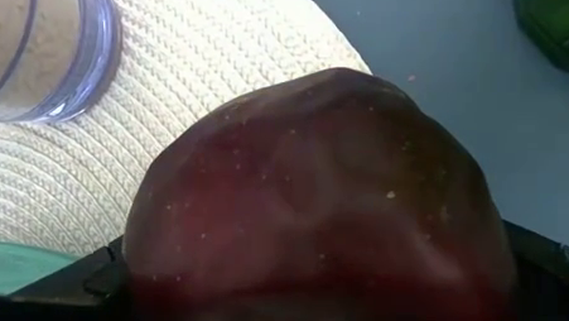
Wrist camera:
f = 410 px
Between the apple at (312, 225) and the spot at pixel (49, 168), the greater distance from the camera belongs to the spot at pixel (49, 168).
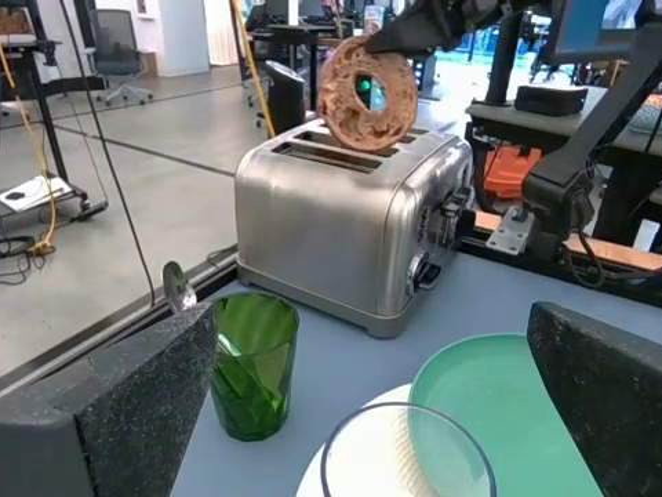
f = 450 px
Between the spot at pixel (50, 355) and the spot at pixel (527, 303), the greater distance from the camera belongs to the spot at pixel (50, 355).
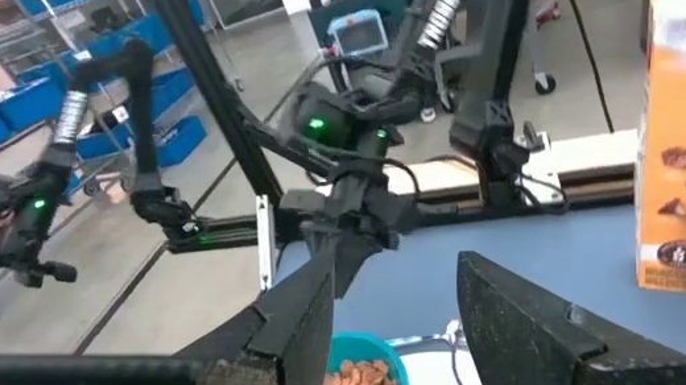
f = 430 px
Between the bowl at (358, 384) and the spot at pixel (317, 336), the greater distance from the camera belongs to the bowl at (358, 384).
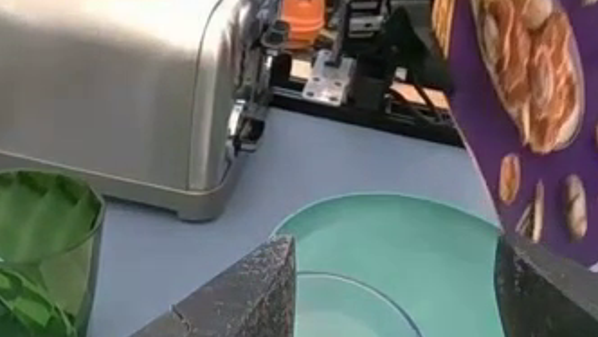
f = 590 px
Between the spot at pixel (570, 267) and the spot at pixel (134, 233), the greater distance from the camera belongs to the spot at pixel (134, 233).
